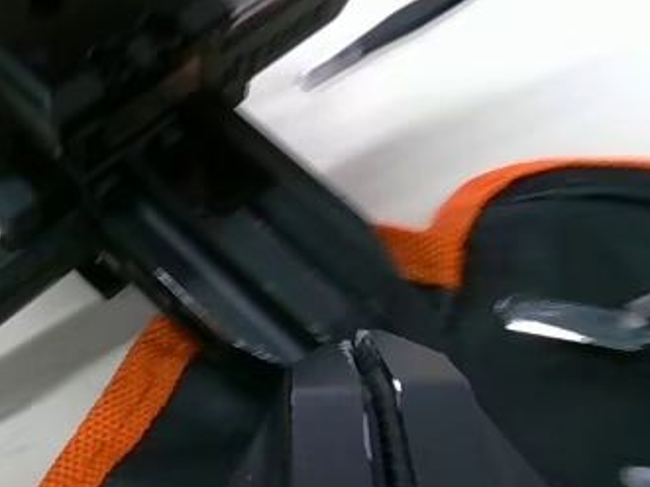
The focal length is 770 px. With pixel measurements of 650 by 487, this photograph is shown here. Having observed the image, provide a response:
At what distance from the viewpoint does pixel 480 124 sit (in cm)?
17.7

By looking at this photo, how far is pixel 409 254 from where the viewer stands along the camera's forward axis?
14.6 centimetres

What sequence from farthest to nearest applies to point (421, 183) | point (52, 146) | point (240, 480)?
point (421, 183) > point (52, 146) > point (240, 480)

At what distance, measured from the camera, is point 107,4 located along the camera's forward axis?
12.1 cm

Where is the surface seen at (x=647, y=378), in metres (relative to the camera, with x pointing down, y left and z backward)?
(0.023, -0.054, -0.131)

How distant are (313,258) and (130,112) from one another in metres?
0.037

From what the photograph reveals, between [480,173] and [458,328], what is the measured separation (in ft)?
0.130

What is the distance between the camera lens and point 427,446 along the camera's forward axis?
0.068 metres

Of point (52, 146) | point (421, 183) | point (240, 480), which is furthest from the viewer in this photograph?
point (421, 183)

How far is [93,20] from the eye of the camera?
119 mm

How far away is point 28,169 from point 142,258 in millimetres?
23

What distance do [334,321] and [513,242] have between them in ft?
0.160

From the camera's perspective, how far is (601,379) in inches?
5.15

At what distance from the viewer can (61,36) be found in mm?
116

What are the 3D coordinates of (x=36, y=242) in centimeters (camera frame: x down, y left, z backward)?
(0.0, 4.9, -12.8)

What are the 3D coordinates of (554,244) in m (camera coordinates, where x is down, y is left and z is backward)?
(0.000, -0.044, -0.150)

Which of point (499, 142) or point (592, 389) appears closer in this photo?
point (592, 389)

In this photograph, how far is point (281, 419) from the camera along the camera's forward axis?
0.074 m

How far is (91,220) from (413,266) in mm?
58

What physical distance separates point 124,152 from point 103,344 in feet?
0.114

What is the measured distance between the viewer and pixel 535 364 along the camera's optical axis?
0.436 feet

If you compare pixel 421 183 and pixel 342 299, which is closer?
pixel 342 299
